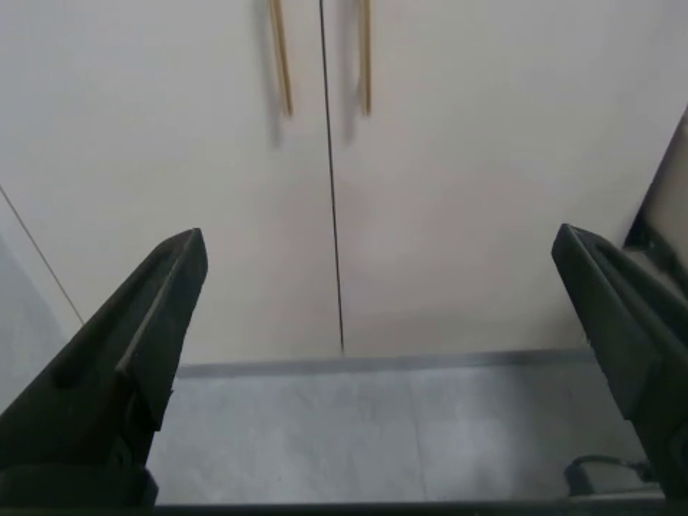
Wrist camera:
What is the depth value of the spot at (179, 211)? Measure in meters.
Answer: 0.613 m
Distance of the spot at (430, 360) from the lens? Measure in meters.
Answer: 0.935 m
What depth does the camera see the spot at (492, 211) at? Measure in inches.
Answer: 24.8 in
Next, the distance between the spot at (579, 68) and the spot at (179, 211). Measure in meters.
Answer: 0.505 m
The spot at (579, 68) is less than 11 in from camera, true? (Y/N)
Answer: N
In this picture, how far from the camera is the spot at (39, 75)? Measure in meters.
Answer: 0.492 m
